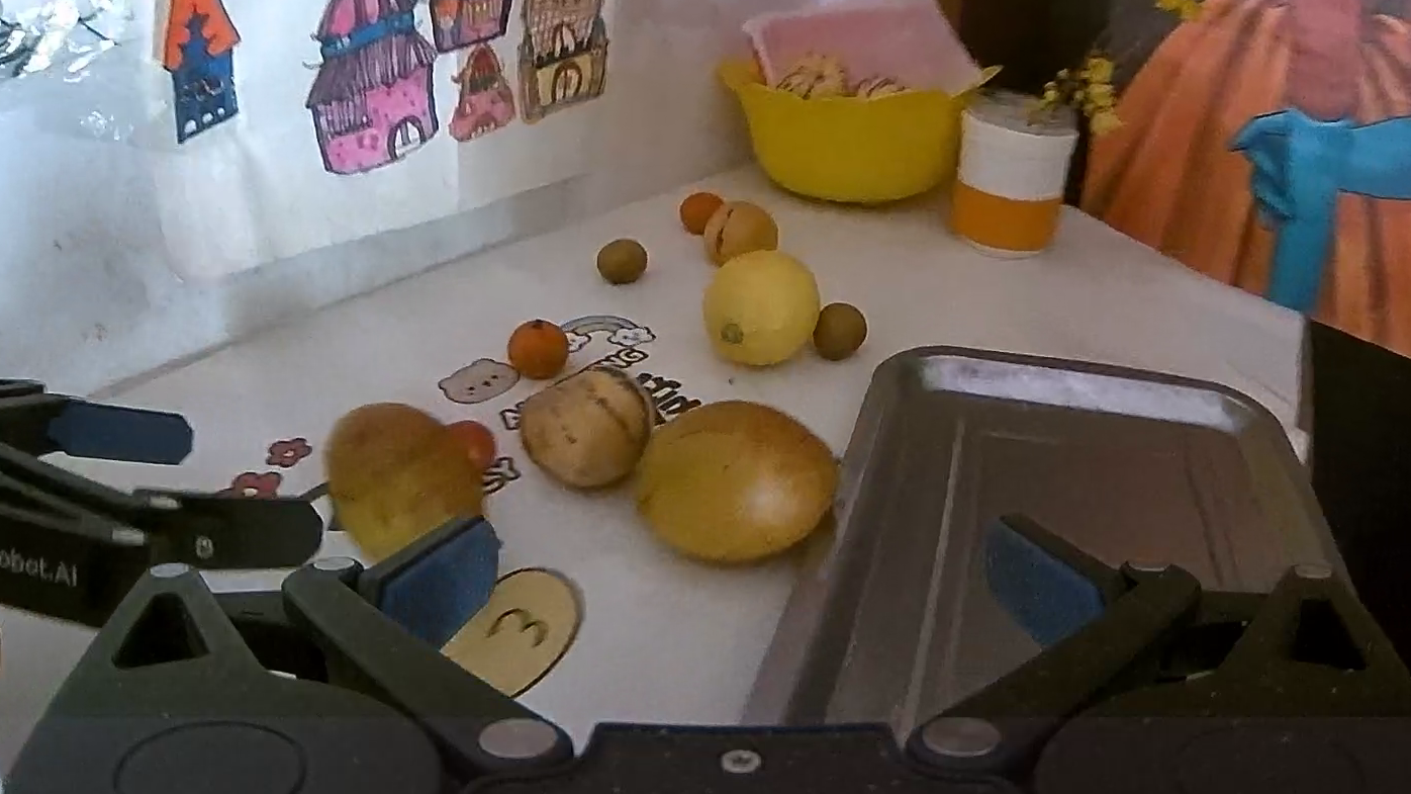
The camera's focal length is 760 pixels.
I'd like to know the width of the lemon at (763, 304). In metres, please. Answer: Around 0.054 m across.
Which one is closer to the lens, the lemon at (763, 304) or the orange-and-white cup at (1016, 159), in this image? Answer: The lemon is closer to the camera.
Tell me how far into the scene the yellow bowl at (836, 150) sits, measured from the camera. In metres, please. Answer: It's about 0.521 m away.
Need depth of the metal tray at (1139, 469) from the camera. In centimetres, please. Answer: Somewhere near 29.7 cm.
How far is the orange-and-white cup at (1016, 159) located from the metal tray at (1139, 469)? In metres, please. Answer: ~0.250 m
